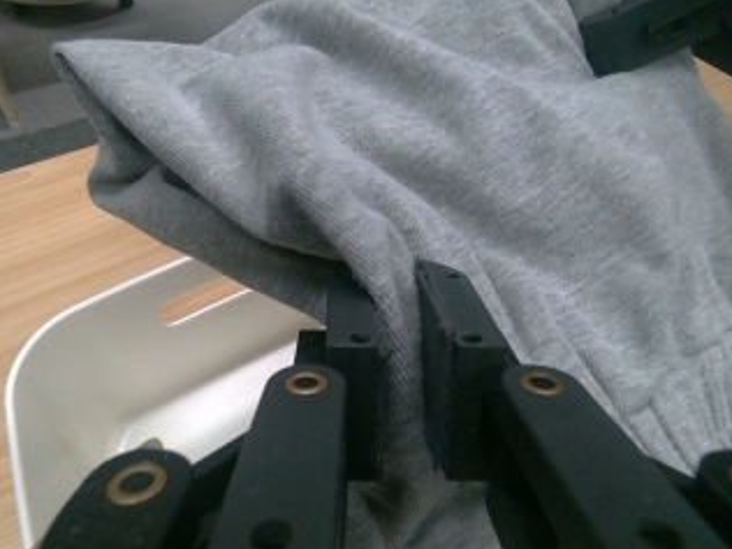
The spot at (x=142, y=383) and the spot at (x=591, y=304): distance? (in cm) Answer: 22.7 centimeters.
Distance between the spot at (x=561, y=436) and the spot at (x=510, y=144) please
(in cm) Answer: 11.1 centimeters.
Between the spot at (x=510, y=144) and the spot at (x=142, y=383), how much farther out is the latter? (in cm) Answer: 11.5 centimeters.
